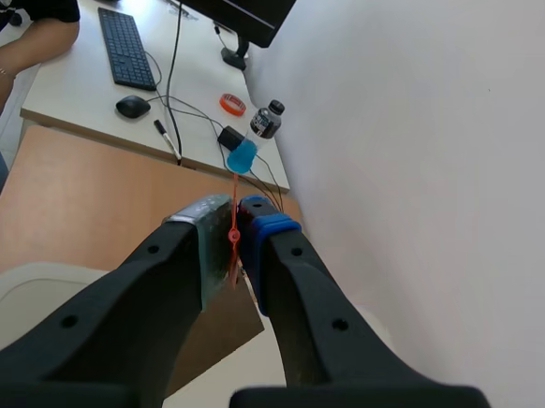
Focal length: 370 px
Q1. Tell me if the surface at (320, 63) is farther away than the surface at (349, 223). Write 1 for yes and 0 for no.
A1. 1

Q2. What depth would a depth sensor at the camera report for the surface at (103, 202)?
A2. That's 723 mm.

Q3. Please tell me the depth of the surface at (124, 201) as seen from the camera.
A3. The depth is 750 mm.

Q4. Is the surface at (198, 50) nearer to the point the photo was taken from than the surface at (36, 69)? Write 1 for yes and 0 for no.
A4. 0

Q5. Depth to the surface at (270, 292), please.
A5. Close to 98 mm.

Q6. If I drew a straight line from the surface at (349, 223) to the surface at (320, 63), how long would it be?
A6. About 520 mm.

